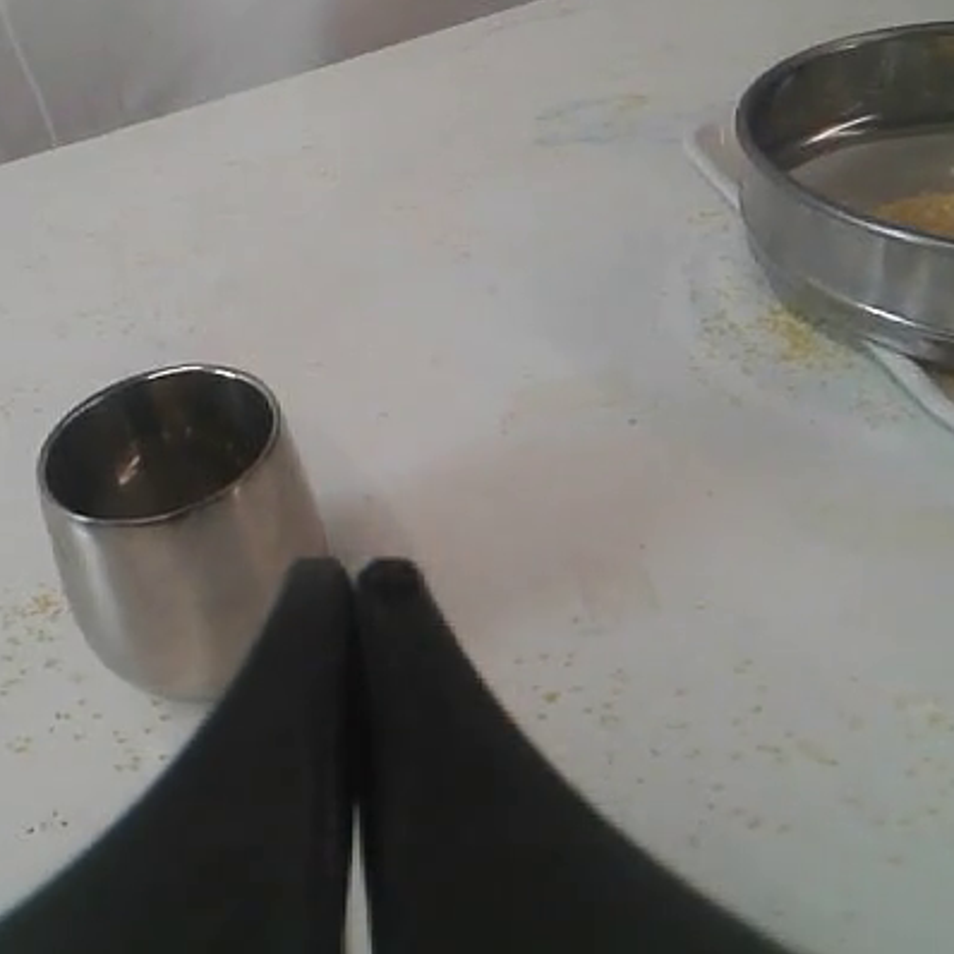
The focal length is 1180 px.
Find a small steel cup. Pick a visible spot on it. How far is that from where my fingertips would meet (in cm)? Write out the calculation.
Where the fingertips would meet: at (354, 645), depth ≈ 12.0 cm
Small steel cup: at (157, 538), depth ≈ 29.7 cm
Ahead = object depth - fingertip depth = 29.7 - 12.0 = 17.7 cm
Right of the fingertips ≈ -4.7 cm
Down from the fingertips ≈ 2.0 cm
Distance = √(ahead² + right² + down²) = √(17.7² + (-4.7)² + 2.0²) = 18.4 cm
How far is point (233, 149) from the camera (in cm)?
66.4
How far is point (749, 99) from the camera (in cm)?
46.1
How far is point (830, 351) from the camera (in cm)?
41.4
